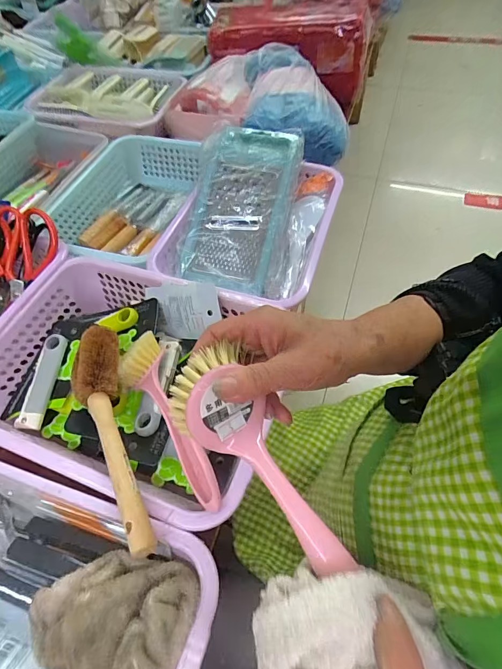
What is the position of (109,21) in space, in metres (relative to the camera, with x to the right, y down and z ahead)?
(-0.420, -0.926, 1.117)

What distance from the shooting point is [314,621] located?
188 mm

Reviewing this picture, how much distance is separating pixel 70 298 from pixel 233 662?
703mm

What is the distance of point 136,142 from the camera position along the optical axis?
0.715 meters

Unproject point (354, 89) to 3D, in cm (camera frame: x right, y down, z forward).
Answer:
(23.2, -54.8, 84.5)

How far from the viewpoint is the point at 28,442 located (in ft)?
1.210

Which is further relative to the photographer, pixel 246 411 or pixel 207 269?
pixel 207 269

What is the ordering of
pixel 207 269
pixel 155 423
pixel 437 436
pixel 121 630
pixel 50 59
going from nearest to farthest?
pixel 437 436, pixel 121 630, pixel 155 423, pixel 207 269, pixel 50 59

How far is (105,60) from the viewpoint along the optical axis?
3.095 feet

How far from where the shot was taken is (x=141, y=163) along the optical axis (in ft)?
2.427

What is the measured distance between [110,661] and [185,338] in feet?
1.065

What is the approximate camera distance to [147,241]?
617 millimetres

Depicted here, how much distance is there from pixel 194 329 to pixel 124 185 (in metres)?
0.421

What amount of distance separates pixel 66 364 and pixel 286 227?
0.344 meters

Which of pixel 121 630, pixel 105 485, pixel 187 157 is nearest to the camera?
pixel 121 630

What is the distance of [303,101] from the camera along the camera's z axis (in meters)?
0.664

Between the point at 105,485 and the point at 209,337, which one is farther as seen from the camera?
the point at 105,485

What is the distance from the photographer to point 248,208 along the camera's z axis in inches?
21.44

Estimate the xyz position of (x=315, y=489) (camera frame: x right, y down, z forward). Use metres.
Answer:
(0.075, 0.180, 0.439)

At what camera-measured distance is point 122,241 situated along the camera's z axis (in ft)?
2.108

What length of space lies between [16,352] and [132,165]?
446mm

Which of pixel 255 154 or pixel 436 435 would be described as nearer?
pixel 436 435

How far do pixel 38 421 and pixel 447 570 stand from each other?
1.370 ft
